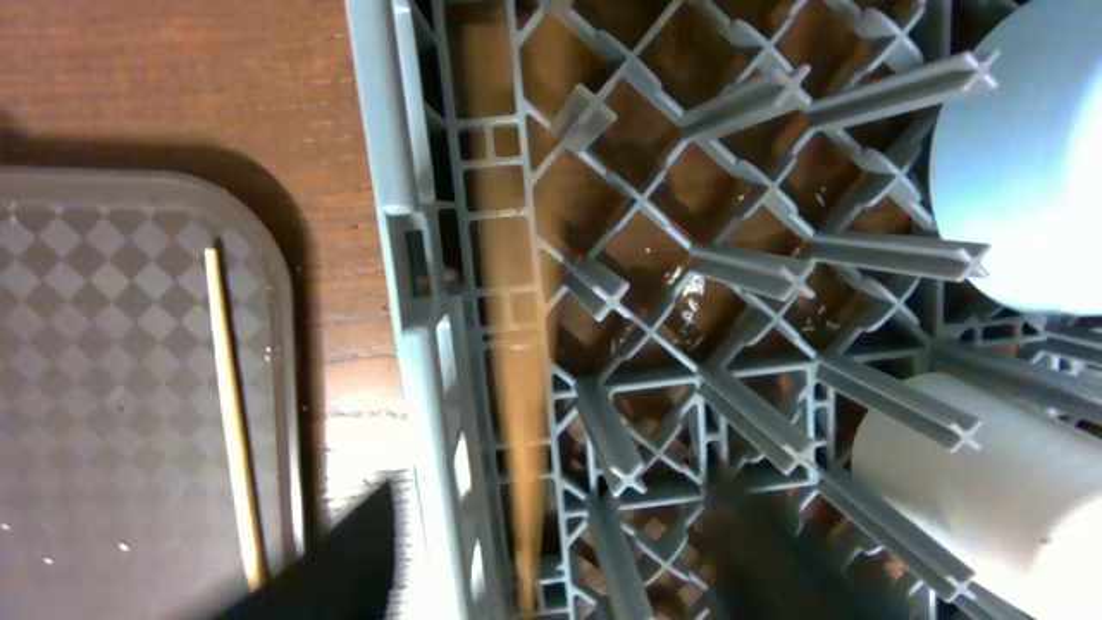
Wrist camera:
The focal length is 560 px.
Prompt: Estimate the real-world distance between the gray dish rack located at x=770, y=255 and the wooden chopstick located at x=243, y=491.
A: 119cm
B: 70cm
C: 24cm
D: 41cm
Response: C

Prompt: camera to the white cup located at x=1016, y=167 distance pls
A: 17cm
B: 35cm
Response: A

